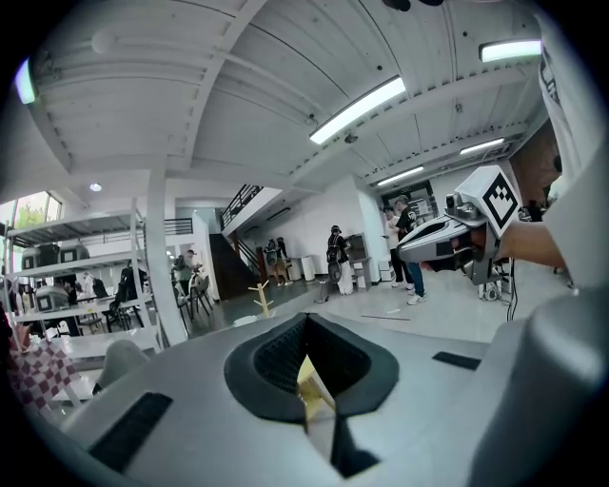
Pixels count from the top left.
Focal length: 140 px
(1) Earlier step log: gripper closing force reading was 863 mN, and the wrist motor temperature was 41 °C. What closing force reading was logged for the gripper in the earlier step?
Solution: 863 mN
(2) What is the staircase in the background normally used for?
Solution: It is used for walking up and down between floors.
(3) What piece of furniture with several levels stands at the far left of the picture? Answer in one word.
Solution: Shelf
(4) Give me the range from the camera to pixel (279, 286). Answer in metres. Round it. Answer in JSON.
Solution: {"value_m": 4.0}
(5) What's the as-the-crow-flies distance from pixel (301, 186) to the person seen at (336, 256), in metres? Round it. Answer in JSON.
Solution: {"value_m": 1.8}
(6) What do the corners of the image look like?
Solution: They are dark, as the wide-angle lens leaves a black border around a rounded view.
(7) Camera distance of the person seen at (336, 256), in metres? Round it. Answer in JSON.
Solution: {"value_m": 3.0}
